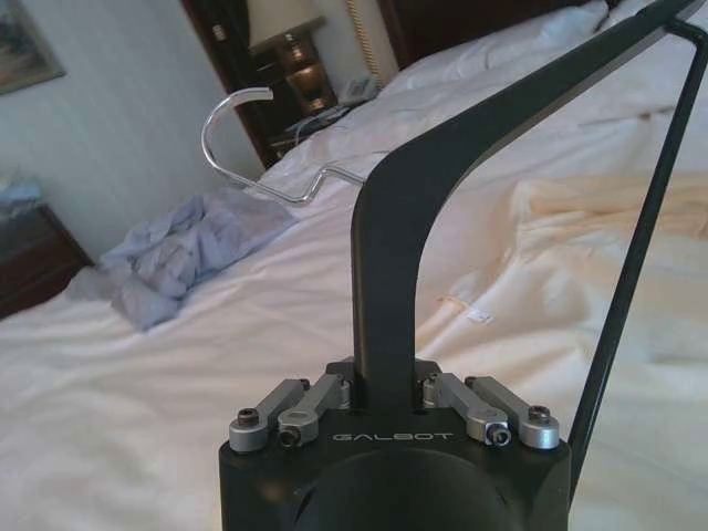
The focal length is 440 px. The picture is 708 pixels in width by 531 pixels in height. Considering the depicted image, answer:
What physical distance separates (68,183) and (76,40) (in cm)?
89.8

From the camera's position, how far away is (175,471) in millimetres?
409

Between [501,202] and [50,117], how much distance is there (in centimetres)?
307.8

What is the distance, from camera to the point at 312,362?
471 mm

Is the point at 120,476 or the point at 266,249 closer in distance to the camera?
the point at 120,476

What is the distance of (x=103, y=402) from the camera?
1.897 feet

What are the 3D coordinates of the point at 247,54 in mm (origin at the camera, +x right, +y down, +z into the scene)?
(-819, -1632, 3244)

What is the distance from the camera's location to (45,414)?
614 millimetres

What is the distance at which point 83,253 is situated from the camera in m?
2.46

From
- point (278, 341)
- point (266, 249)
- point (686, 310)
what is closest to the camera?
point (686, 310)

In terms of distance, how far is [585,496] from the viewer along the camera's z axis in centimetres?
25.7

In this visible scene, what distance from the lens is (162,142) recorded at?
3121 millimetres

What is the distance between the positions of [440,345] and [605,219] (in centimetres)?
26.3

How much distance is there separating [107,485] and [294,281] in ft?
1.16

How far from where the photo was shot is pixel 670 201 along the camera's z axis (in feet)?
1.55

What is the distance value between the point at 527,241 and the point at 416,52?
75.21 inches

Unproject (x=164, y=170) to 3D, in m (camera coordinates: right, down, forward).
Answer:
(-1.397, -0.738, 3.151)

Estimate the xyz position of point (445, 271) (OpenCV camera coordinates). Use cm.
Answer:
(11.0, -0.1, 54.2)

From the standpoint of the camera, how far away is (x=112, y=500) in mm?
406

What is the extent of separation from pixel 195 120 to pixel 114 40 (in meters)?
0.69

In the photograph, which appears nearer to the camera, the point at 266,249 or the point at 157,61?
the point at 266,249

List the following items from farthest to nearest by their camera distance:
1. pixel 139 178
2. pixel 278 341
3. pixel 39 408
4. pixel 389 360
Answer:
pixel 139 178 → pixel 39 408 → pixel 278 341 → pixel 389 360

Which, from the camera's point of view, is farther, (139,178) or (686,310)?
(139,178)
